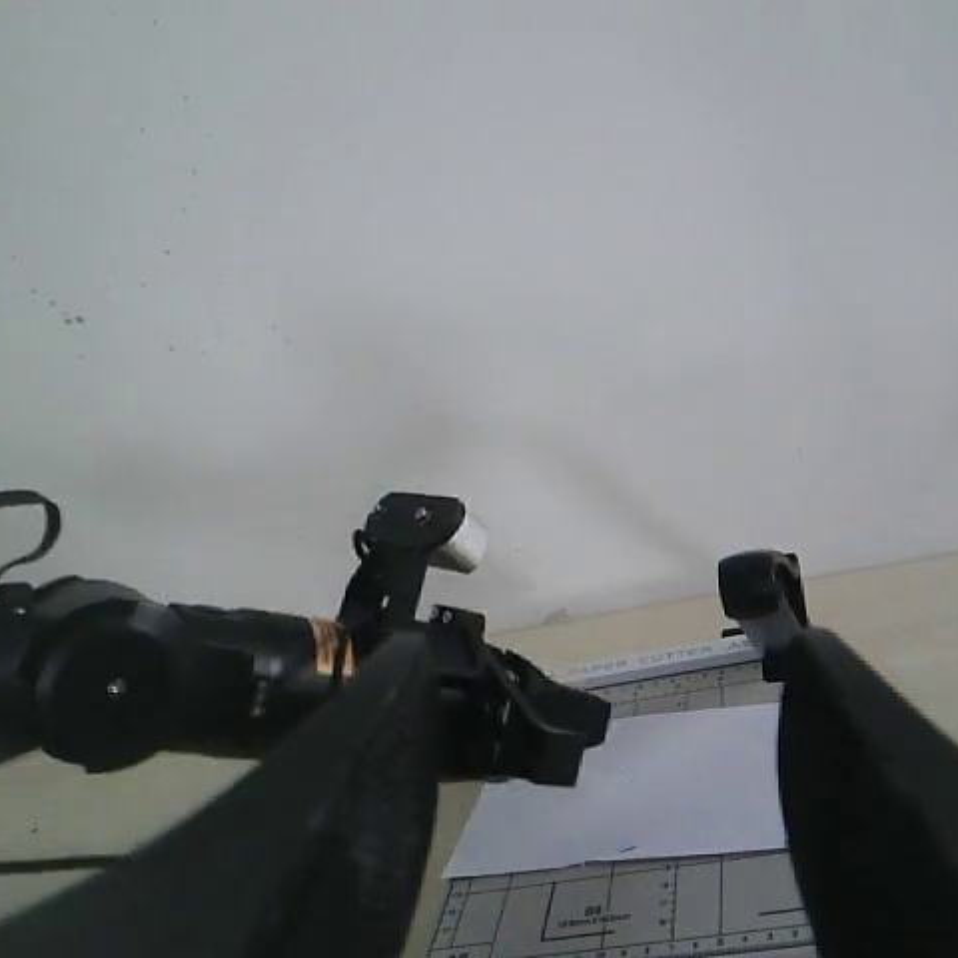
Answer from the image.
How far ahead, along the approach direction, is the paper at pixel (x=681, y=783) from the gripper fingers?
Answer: 12.0 in.
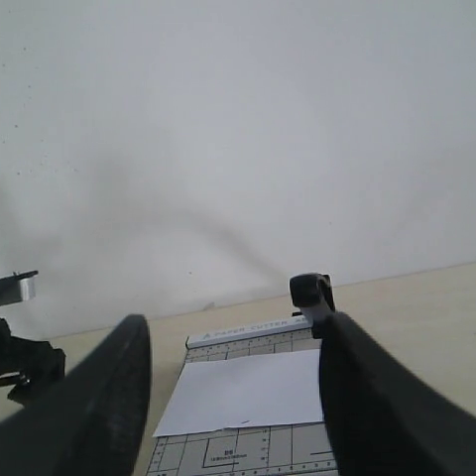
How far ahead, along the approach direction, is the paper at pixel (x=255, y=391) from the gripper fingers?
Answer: 12.1 in.
